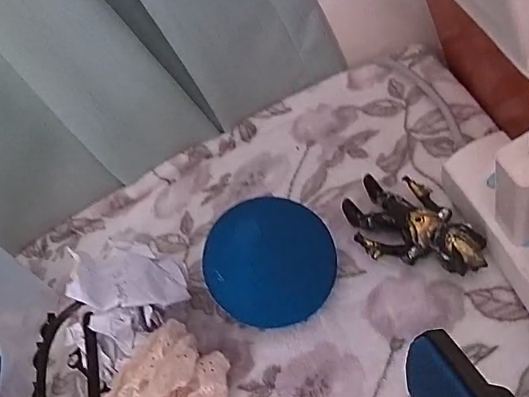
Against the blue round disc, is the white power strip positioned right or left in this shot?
right
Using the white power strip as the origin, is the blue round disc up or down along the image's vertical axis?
down
